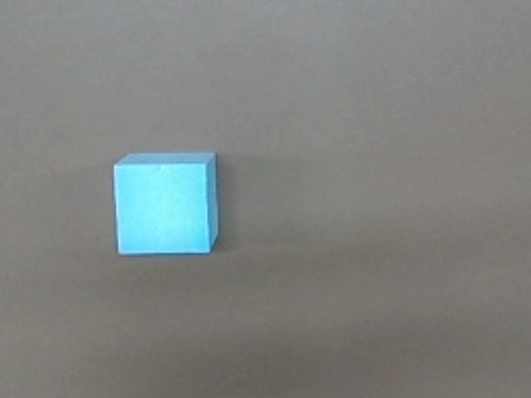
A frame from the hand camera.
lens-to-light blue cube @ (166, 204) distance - 54 centimeters
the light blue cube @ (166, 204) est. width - 7 centimeters
